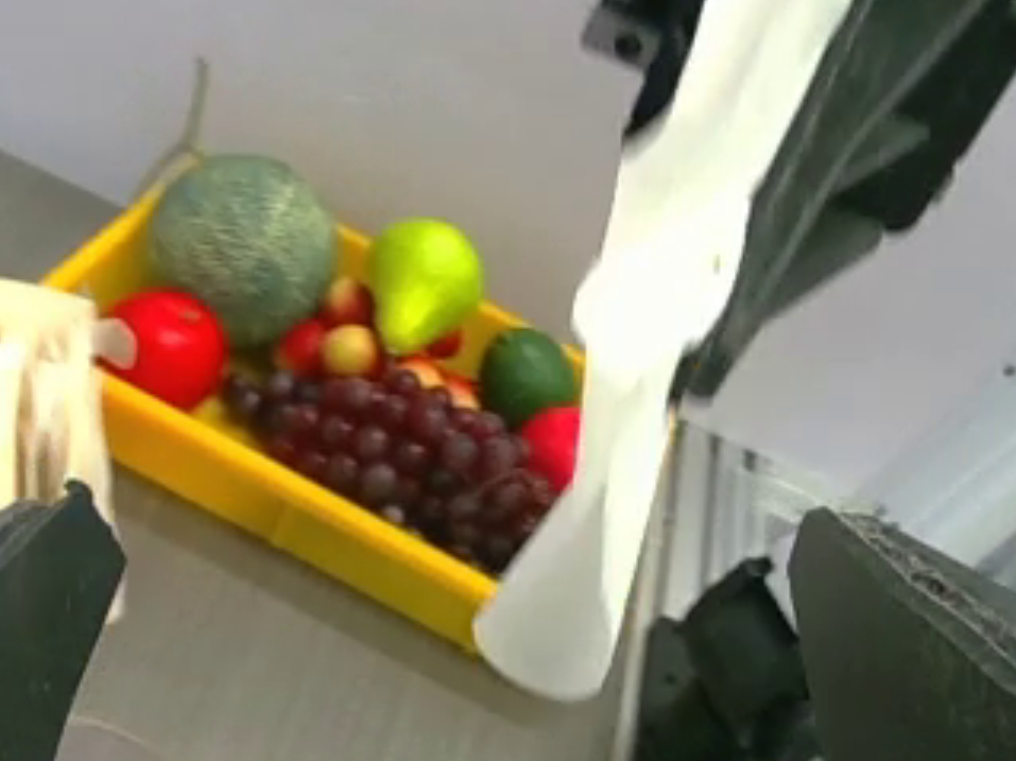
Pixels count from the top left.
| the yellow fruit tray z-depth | 67.2 centimetres |
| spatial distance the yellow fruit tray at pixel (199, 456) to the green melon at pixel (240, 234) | 14.0 centimetres |
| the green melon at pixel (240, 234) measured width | 11.2 centimetres |
